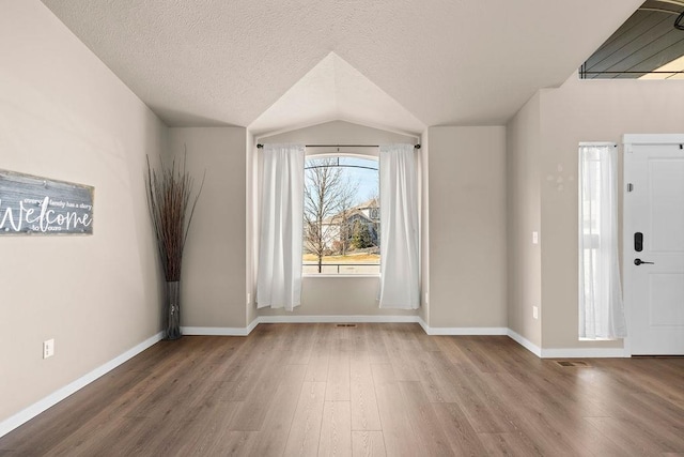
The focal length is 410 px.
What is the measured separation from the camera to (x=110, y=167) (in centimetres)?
369

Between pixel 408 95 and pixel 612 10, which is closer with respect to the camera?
pixel 612 10

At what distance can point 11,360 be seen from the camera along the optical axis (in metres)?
2.55

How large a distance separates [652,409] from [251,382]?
9.45 feet

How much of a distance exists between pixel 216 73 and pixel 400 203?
105 inches

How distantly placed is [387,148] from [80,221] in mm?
3551

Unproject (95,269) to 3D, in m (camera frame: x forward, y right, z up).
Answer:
(3.43, -2.08, -0.34)

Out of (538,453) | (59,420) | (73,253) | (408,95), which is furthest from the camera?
(408,95)

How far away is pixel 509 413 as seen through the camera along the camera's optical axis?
2689mm

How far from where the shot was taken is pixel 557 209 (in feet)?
12.9

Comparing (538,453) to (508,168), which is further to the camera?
(508,168)

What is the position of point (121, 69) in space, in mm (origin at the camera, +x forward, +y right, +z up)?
(3654, -1980, 1429)

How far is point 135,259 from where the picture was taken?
4070mm

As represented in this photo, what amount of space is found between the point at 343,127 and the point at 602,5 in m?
3.18

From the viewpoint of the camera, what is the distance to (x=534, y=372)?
3486 mm

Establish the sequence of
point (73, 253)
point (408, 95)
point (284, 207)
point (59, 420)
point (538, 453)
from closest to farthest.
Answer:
point (538, 453) → point (59, 420) → point (73, 253) → point (408, 95) → point (284, 207)

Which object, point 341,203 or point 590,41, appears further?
point 341,203

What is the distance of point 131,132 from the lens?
405 cm

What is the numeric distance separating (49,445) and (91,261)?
150cm

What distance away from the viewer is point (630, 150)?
12.9 feet

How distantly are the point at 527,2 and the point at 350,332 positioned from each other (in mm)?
3683

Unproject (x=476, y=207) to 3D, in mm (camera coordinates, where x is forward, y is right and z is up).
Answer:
(4809, 1583, 252)

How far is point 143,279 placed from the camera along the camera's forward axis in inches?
166
